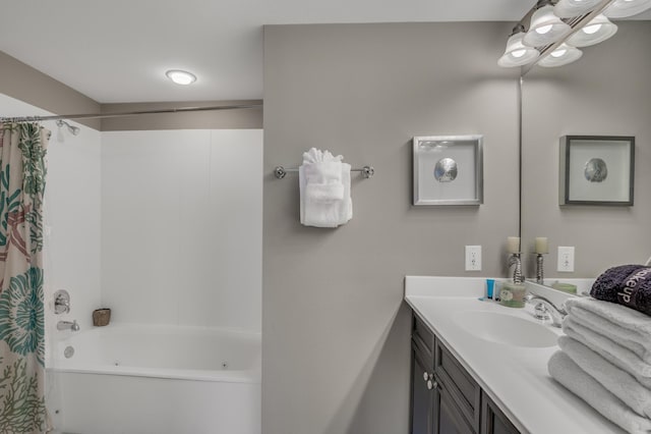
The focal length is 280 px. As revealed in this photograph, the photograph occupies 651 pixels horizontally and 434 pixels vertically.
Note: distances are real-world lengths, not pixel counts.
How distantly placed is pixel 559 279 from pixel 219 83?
246 centimetres

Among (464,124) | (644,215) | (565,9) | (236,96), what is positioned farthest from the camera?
(236,96)

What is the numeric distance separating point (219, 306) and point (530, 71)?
2686mm

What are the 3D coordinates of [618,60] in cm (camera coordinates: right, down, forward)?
(106, -56, 99)

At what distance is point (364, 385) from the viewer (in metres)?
1.51

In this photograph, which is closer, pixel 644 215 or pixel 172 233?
pixel 644 215

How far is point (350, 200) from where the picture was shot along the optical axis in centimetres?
146

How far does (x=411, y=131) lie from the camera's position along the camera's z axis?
1.52 m

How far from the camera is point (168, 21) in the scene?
1.48 m

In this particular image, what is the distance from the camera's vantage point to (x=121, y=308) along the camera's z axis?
2.47 m

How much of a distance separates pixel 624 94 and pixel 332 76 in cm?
120

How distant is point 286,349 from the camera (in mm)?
1514

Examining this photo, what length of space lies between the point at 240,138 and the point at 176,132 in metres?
0.58

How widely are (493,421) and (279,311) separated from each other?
3.45 ft

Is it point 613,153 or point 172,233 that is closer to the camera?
point 613,153

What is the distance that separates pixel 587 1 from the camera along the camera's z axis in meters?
1.06

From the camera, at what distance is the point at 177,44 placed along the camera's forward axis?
5.46 feet

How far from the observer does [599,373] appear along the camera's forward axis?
0.58 m

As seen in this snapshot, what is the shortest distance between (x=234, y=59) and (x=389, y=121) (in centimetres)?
113

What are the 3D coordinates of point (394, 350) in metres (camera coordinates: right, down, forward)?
(0.38, 0.74, 1.52)

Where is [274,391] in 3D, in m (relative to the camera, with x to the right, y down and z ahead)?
(-0.28, 0.95, 1.51)

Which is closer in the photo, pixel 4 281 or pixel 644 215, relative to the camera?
pixel 644 215

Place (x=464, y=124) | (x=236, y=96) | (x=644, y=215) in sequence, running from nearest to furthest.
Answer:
(x=644, y=215)
(x=464, y=124)
(x=236, y=96)
